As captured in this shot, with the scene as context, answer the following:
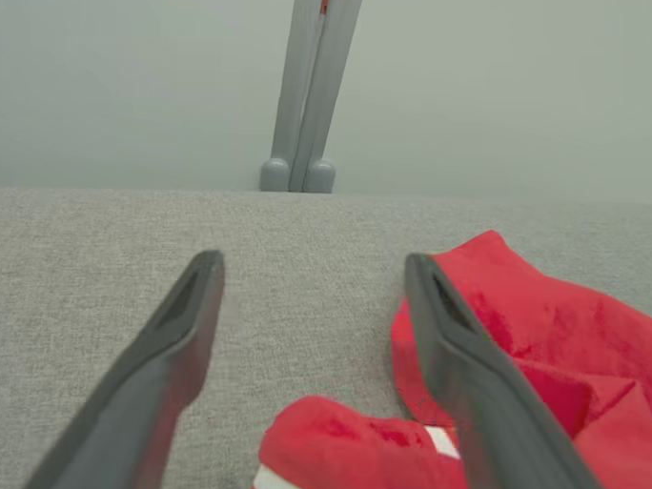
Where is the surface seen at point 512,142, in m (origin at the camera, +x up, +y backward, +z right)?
(0.158, -0.723, 0.286)

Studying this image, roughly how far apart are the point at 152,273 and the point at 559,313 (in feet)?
0.684

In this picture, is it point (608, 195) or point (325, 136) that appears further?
point (608, 195)

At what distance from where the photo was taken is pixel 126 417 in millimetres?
65

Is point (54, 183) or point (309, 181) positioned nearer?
point (54, 183)

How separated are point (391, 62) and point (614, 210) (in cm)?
30.9

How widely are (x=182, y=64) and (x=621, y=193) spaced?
2.596 feet

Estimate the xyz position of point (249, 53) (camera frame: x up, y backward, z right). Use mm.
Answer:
(224, -533, -89)

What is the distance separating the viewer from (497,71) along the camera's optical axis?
0.637 meters

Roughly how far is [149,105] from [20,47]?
0.142 meters

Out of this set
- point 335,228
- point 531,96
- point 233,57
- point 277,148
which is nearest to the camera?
point 335,228

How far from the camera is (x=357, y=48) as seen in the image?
0.565 m

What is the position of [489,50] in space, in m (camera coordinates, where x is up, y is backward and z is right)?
(0.255, -0.614, 0.215)

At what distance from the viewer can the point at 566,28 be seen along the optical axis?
2.045 feet

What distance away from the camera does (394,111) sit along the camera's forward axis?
63.4cm

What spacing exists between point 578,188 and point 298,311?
2.487 ft

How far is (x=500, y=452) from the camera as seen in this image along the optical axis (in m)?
0.066

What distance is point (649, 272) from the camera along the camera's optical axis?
0.354 meters

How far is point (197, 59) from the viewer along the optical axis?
522 mm

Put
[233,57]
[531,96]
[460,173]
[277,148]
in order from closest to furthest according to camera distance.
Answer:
[233,57], [277,148], [531,96], [460,173]

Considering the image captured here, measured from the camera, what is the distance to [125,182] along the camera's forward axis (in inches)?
23.38

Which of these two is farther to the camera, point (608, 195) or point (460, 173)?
point (608, 195)

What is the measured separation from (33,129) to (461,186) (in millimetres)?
611
